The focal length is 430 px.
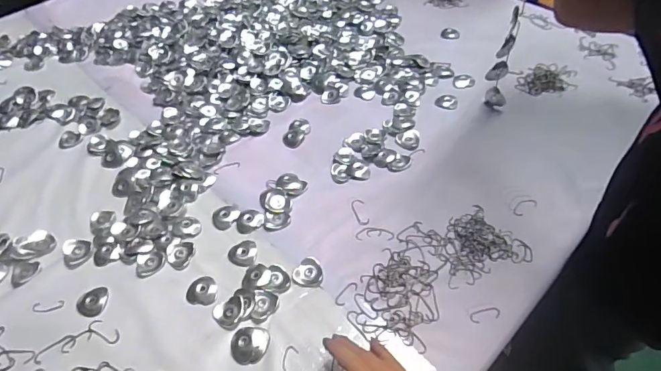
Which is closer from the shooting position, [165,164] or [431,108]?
[165,164]

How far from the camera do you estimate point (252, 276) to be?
0.52 metres

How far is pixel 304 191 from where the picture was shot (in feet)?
1.99

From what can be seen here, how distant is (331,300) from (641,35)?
381 mm

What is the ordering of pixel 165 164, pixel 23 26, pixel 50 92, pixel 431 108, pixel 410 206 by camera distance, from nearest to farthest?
1. pixel 410 206
2. pixel 165 164
3. pixel 431 108
4. pixel 50 92
5. pixel 23 26

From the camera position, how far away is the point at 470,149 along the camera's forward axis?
652mm

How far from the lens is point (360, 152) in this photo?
648mm

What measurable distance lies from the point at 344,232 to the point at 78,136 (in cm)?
47.7

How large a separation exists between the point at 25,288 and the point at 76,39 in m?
0.58

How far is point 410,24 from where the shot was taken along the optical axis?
0.88 meters

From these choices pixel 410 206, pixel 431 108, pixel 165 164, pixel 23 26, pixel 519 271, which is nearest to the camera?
pixel 519 271

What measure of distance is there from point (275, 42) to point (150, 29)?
28.9cm

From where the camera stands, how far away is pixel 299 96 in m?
0.74

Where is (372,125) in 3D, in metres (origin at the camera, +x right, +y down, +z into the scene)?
(0.067, -0.095, 0.684)

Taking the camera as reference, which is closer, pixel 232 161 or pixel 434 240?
pixel 434 240

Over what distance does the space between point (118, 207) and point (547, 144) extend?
632 mm

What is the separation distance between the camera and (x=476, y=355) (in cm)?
45.4

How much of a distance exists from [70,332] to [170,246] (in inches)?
5.63

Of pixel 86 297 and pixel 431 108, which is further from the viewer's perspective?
pixel 431 108

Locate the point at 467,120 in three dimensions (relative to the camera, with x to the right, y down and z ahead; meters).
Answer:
(0.220, -0.105, 0.692)

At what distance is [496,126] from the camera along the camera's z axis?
68.2 cm

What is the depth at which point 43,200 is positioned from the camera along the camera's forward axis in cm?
62.6

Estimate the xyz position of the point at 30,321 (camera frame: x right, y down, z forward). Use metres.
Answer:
(-0.352, 0.159, 0.505)
